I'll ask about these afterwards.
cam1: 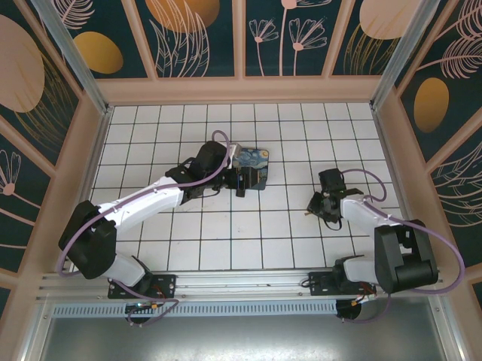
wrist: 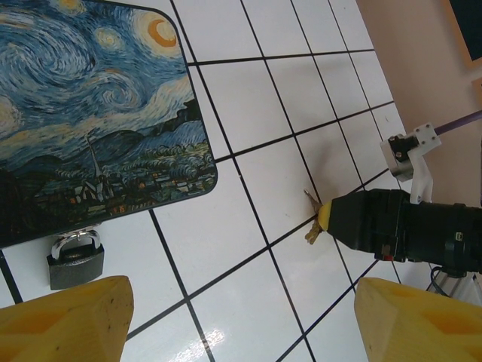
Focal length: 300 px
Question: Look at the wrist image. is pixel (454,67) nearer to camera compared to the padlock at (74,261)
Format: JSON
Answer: {"estimate": false}

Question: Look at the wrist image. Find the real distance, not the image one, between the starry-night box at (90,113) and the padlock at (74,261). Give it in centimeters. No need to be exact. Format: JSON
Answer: {"estimate_cm": 9}

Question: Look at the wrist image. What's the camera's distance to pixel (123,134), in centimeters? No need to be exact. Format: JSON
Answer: {"estimate_cm": 17}

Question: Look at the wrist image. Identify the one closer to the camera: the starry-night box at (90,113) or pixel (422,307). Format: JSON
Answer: {"estimate": "pixel (422,307)"}

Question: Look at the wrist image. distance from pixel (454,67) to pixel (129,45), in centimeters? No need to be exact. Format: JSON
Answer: {"estimate_cm": 55}

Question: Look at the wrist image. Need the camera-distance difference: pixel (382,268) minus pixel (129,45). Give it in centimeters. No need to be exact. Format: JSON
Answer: {"estimate_cm": 23}

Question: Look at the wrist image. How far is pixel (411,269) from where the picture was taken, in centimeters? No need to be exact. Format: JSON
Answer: {"estimate_cm": 45}

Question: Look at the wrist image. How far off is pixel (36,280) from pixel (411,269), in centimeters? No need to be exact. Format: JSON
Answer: {"estimate_cm": 48}

